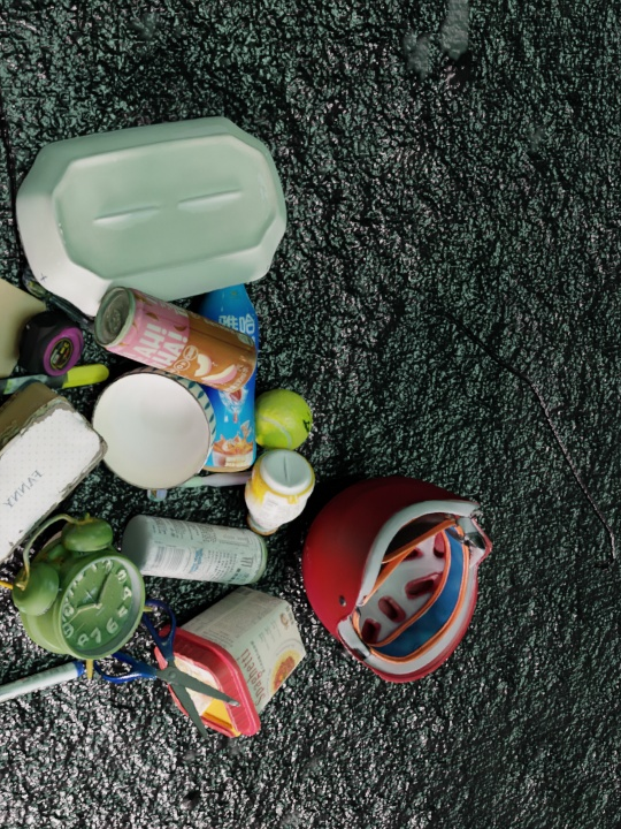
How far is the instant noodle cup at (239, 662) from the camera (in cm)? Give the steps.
Endpoints: (242, 586), (242, 735)
Physical span ≈ 15.5 cm
Apparent span = 735 − 586 = 149 px
Focal length ≈ 1060 px
Distance = focal length × physical span / apparent span = 1060 × 15.5 / 149 = 110.3 cm
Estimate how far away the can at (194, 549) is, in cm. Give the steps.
Endpoints: (121, 542), (266, 562)
Physical span ≈ 14.9 cm
Apparent span = √((266 − 121)² + (562 − 542)²) = 146 px
Distance = focal length × physical span / apparent span = 1060 × 14.9 / 146 = 108.2 cm
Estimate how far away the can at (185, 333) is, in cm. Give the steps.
Endpoints: (98, 311), (254, 370)
Physical span ≈ 14.8 cm
Apparent span = √((254 − 98)² + (370 − 311)²) = 167 px
Distance = focal length × physical span / apparent span = 1060 × 14.8 / 167 = 93.9 cm
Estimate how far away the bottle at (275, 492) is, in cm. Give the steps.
Endpoints: (273, 449), (273, 533)
Physical span ≈ 8.6 cm
Apparent span = 533 − 449 = 84 px
Distance = focal length × physical span / apparent span = 1060 × 8.6 / 84 = 108.5 cm
